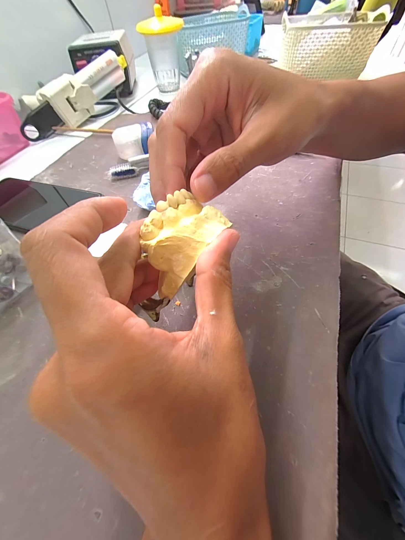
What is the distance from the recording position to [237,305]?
0.172 meters

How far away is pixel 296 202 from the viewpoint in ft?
0.774

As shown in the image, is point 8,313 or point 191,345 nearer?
point 191,345

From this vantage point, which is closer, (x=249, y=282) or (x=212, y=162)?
(x=212, y=162)

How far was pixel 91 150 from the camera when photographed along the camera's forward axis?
33.1 cm

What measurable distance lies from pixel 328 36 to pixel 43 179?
1.690 feet

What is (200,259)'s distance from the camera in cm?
10.2

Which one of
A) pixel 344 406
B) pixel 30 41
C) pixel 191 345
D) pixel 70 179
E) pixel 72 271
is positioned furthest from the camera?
pixel 30 41

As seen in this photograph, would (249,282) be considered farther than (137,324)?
Yes

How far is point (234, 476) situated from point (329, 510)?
76mm

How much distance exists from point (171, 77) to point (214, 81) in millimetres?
464

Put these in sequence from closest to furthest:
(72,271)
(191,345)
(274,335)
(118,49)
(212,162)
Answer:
(72,271)
(191,345)
(212,162)
(274,335)
(118,49)

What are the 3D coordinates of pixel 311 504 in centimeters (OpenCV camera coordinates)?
(5.5, 11.7, 10.5)

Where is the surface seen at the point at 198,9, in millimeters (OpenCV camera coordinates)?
(-14, -920, 745)

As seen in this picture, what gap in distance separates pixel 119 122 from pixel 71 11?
316 mm

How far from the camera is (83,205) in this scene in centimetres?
8.1

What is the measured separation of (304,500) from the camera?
0.352 ft

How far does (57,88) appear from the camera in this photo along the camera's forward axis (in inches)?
13.30

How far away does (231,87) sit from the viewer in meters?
0.117

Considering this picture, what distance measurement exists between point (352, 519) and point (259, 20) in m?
0.966

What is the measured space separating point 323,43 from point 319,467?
577mm

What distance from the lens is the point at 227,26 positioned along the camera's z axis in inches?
17.33

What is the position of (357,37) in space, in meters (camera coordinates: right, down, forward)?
(0.261, -0.392, 0.356)
